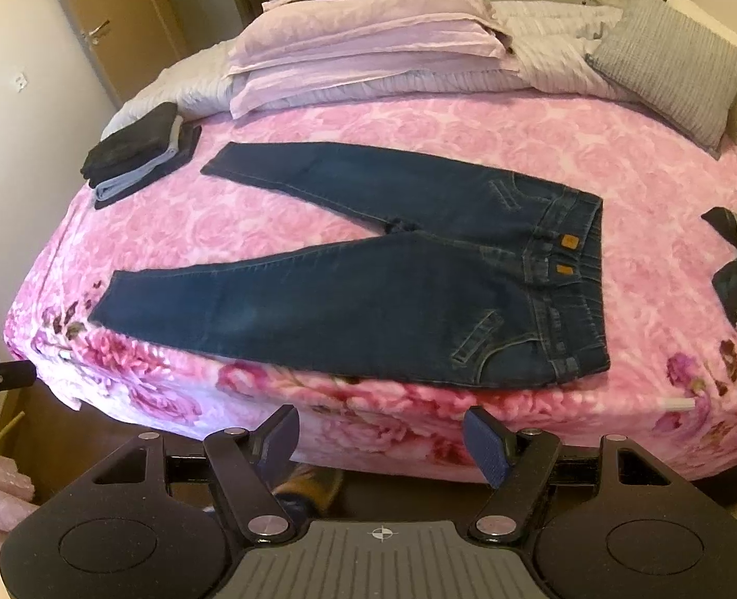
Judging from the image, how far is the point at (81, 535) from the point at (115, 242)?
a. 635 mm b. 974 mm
b. 974 mm

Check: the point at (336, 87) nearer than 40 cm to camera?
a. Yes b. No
b. No

